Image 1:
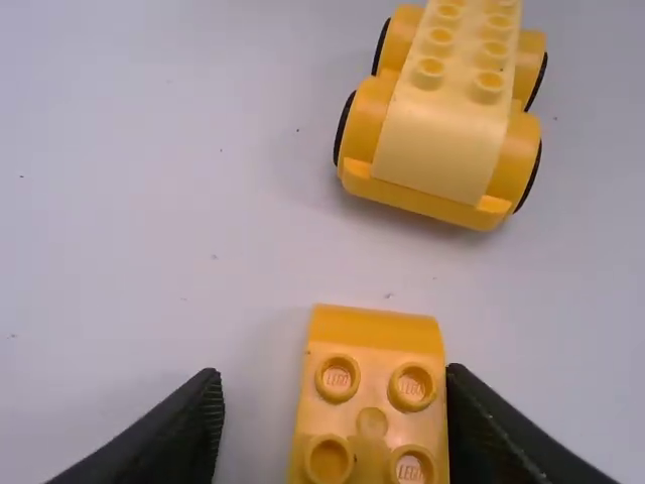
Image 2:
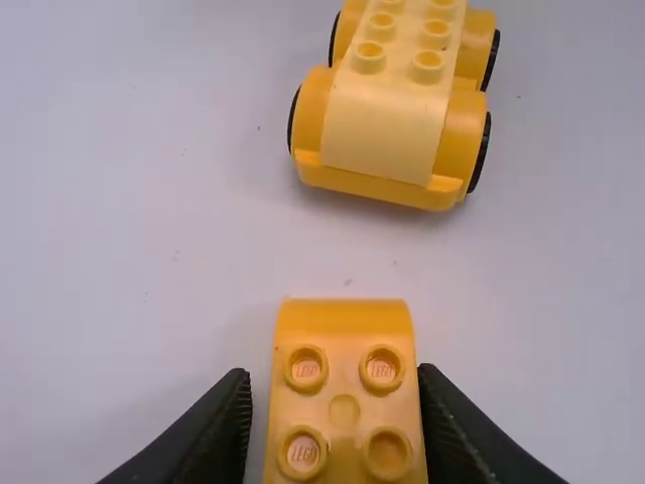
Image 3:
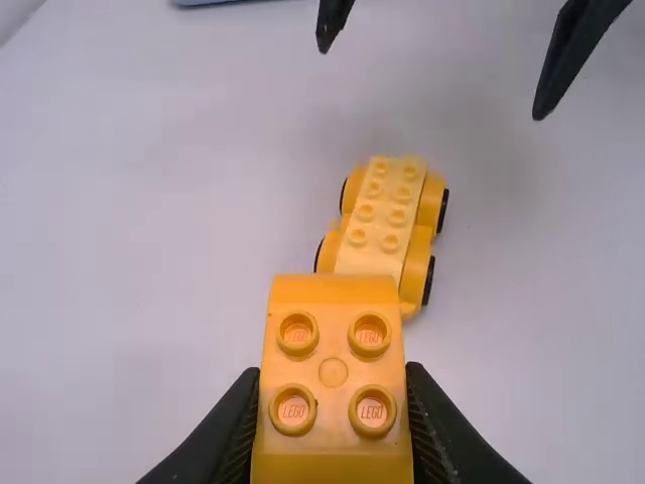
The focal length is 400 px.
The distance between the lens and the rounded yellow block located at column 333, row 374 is 8.7cm.
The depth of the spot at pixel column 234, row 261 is 24.6cm.
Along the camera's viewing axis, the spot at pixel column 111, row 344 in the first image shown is 10.9cm out.
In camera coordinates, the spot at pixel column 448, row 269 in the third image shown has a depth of 22.8cm.
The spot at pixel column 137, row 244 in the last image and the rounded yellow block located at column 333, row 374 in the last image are 22.0cm apart.
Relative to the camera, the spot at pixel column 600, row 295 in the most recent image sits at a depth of 21.0cm.
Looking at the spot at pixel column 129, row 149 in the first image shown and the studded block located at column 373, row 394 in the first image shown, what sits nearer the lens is the studded block located at column 373, row 394 in the first image shown.
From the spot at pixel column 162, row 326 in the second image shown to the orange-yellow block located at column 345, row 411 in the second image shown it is 6.2cm.
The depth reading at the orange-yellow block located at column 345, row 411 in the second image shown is 8.2cm.
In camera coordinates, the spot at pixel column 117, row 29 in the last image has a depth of 43.8cm.
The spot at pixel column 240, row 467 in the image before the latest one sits 8.4cm from the camera.
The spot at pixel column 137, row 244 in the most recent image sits 26.2cm from the camera.
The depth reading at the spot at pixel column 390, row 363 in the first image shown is 8.9cm.
